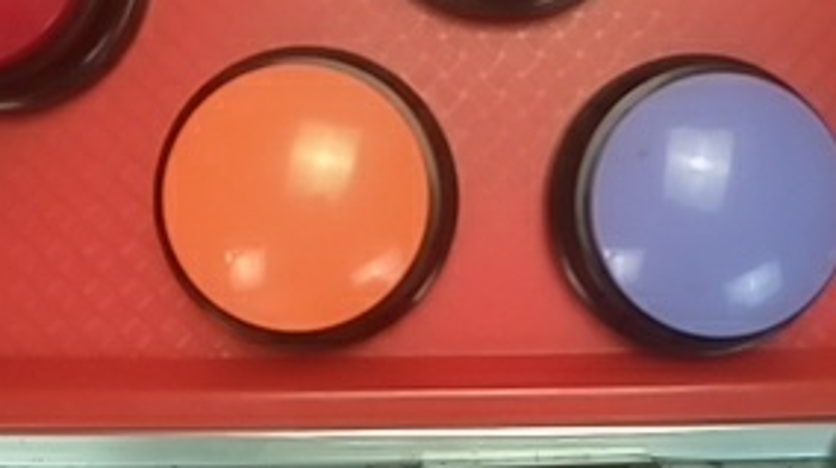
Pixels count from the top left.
Does the purple button at (716, 201) come before or after the image centre in a right-to-left scan?
Options: after | before
before
Once the picture is given a quarter turn to the right, is the purple button at (716, 201) positioned lower or higher than the orange button at (301, 195)?
Options: higher | lower
lower
